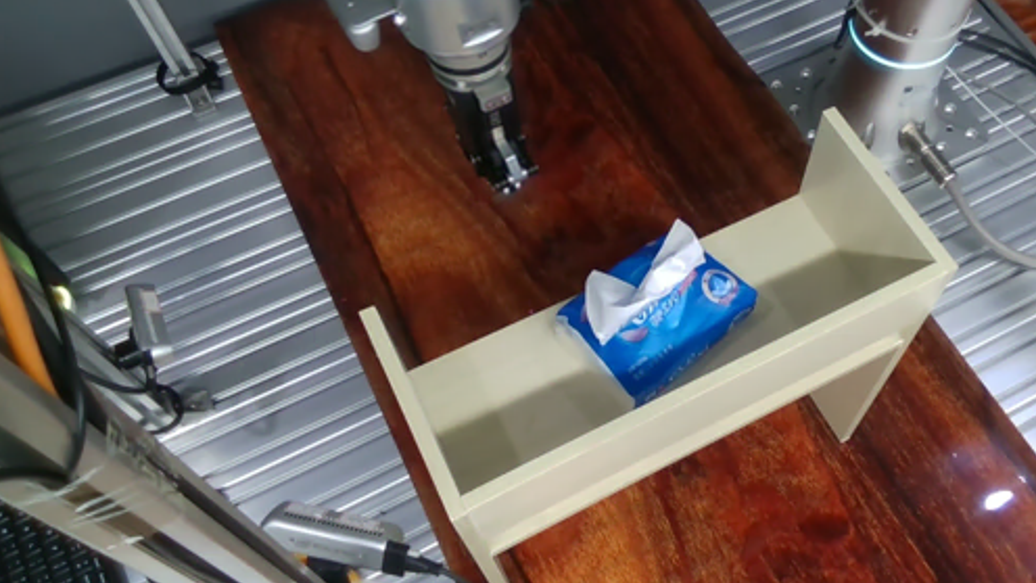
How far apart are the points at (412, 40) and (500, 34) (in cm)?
6.7
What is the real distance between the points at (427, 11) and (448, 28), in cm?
1.9
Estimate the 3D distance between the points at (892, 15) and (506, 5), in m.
0.473
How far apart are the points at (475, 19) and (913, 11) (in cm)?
50.5
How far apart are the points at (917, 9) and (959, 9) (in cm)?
4.9
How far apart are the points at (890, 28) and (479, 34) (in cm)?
50.2
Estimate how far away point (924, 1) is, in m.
0.989
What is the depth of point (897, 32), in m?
1.035
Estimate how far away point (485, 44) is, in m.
0.738
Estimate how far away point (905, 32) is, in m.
1.031
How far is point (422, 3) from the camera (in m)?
0.700
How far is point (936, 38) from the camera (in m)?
1.039
